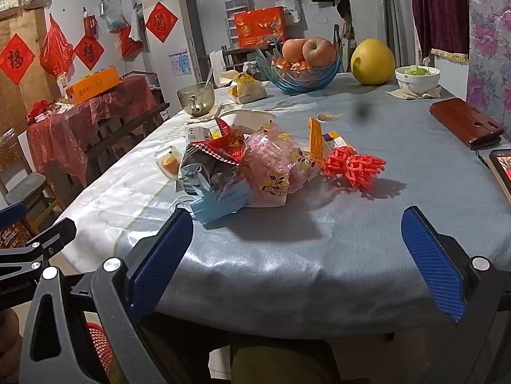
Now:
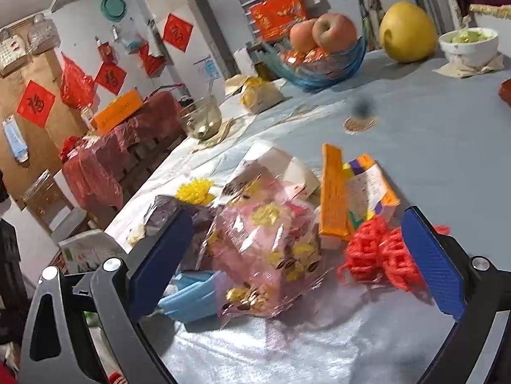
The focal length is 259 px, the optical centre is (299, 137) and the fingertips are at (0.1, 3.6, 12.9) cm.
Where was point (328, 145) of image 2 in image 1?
[312, 119]
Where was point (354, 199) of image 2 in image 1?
[326, 151]
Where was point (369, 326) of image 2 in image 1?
[340, 208]
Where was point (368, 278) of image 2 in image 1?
[337, 182]
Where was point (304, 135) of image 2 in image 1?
[287, 120]
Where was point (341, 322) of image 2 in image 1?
[324, 204]
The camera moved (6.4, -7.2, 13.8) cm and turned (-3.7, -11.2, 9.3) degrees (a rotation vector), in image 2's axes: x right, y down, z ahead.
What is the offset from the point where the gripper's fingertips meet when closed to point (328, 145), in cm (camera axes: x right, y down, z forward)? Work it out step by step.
In image 1: (312, 119)
Lens distortion: small
Without the rotation = (312, 119) rotated by (3.7, 11.2, -9.3) degrees = (359, 95)
Disparity in y = 95 − 145 = -50 px
Pixels from centre = 95 − 137 = -42 px
Depth = (focal length × move down − pixels from centre × move ahead) ÷ disparity = (259 × (-7.2) − (-42) × 13.8) ÷ (-50) = (-1864.8 − (-579.6)) ÷ (-50) = -1285.2 ÷ (-50) = 25.7 cm
Right of the camera = (x − centre x) × depth ÷ focal length = (328 − 299) × 25.7 ÷ 259 = 2.9 cm
Down from the camera = (y − centre y) × depth ÷ focal length = (145 − 137) × 25.7 ÷ 259 = 0.8 cm
From the fingertips = (right, down, depth) − fingertips = (2.9, 0.8, 25.7) − (0.1, 3.6, 12.9) = (2.8, -2.8, 12.8) cm
Would the fingertips close on that exact spot? no
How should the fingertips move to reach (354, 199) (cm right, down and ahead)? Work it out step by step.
In image 1: (326, 151)
Lens distortion: small
Without the rotation = (326, 151) rotated by (3.7, 11.2, -9.3) degrees = (379, 126)
Disparity in y = 126 − 199 = -73 px
Pixels from centre = 126 − 137 = -11 px
Depth = (focal length × move down − pixels from centre × move ahead) ÷ disparity = (259 × (-7.2) − (-11) × 13.8) ÷ (-73) = (-1864.8 − (-151.8)) ÷ (-73) = -1713 ÷ (-73) = 23.5 cm
Right of the camera ≈ 5.1 cm
Down from the camera ≈ 5.8 cm
From the fingertips = (right, down, depth) − fingertips = (5.1, 5.8, 23.5) − (0.1, 3.6, 12.9) = (5.0, 2.2, 10.6) cm
Would the fingertips close on that exact spot? no
